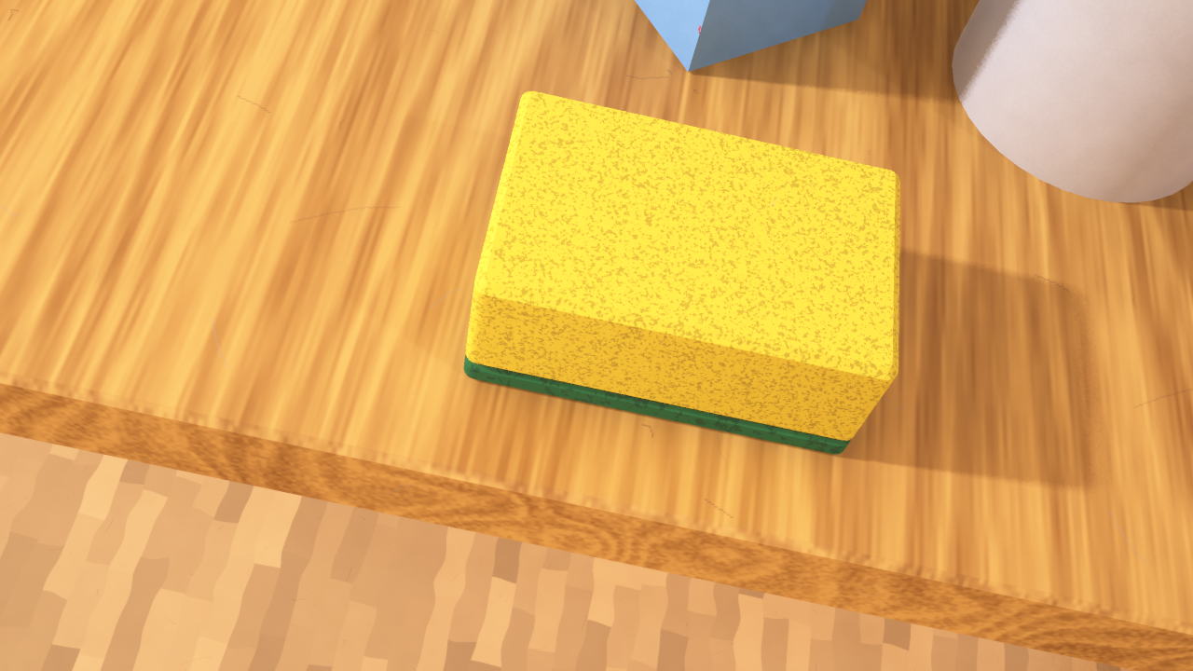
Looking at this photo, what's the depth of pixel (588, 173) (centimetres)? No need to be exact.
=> About 27 centimeters
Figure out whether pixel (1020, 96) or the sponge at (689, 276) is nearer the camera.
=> The sponge at (689, 276)
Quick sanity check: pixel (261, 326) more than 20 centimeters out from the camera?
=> Yes
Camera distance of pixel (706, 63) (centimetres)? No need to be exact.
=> About 35 centimeters
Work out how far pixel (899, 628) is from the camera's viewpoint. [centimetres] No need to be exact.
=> About 92 centimeters
